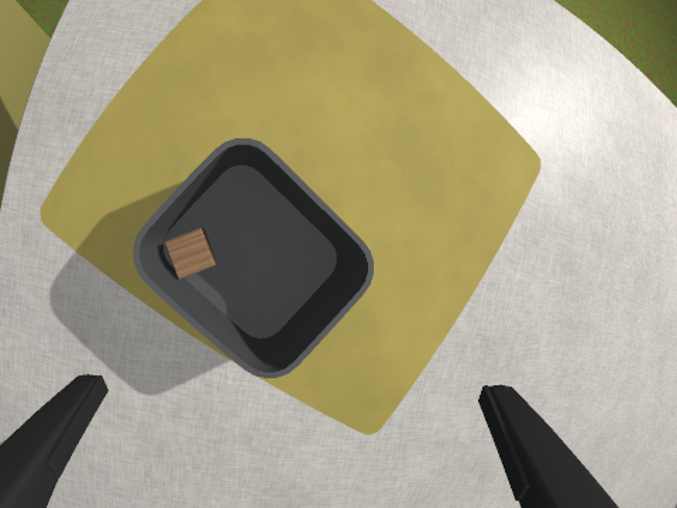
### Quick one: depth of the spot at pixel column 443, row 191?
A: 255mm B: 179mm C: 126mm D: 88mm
A: 255mm

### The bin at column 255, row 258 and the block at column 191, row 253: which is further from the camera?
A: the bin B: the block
A: the bin

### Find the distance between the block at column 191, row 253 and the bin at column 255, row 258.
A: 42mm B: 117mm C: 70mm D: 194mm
A: 42mm

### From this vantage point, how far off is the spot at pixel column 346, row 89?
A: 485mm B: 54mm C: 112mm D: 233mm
D: 233mm

